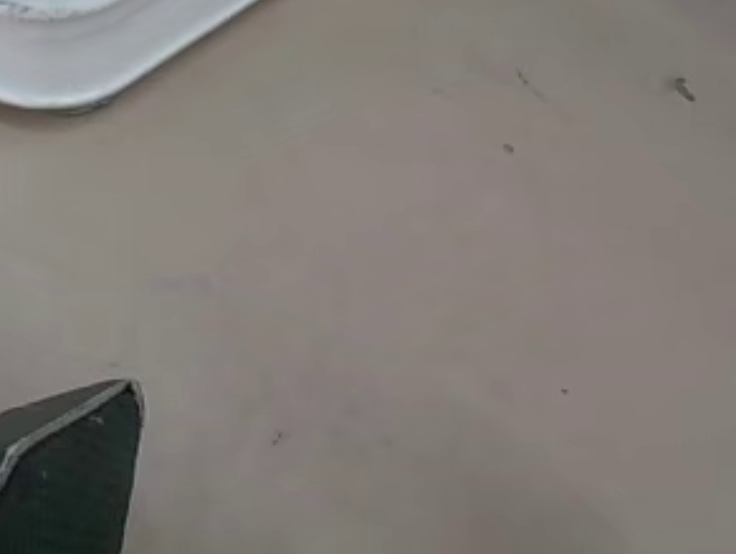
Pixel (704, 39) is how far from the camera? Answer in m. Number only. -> 0.250
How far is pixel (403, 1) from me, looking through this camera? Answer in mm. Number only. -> 246
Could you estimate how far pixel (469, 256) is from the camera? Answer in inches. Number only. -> 7.4
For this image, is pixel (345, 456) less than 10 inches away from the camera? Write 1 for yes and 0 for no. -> 1
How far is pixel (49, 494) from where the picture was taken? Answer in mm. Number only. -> 77
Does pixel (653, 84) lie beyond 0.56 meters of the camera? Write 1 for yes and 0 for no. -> 0
